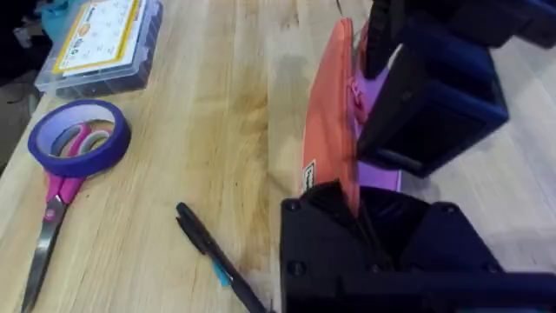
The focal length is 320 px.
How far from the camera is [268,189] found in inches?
11.96

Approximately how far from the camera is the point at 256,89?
0.379 meters

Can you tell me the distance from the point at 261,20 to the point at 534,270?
0.415 meters

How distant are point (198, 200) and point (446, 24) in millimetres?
254

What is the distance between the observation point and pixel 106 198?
328 millimetres

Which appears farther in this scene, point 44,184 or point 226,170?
point 44,184

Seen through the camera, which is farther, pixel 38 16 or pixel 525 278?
pixel 38 16

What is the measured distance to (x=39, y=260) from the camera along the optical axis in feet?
0.967

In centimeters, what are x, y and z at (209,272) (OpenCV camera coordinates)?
(-5.6, 9.6, 26.9)

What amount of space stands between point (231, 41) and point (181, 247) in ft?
0.945

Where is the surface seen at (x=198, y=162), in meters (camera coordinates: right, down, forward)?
(-0.082, 0.003, 0.334)

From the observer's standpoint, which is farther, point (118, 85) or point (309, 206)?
point (118, 85)

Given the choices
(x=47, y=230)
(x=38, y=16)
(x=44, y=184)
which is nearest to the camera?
(x=47, y=230)

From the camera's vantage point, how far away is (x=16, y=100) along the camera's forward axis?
1.661m

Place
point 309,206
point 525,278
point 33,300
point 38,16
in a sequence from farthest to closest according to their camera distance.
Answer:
point 38,16 → point 33,300 → point 309,206 → point 525,278

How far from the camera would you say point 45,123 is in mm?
349

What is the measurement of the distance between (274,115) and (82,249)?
0.233m

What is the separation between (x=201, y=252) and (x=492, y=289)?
0.226 metres

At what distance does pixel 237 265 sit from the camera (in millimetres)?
269

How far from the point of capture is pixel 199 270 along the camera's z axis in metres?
0.272

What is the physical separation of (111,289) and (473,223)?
311 mm

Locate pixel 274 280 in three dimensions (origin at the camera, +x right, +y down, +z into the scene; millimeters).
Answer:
(-1, 98, 258)

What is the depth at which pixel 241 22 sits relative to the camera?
45.9 centimetres
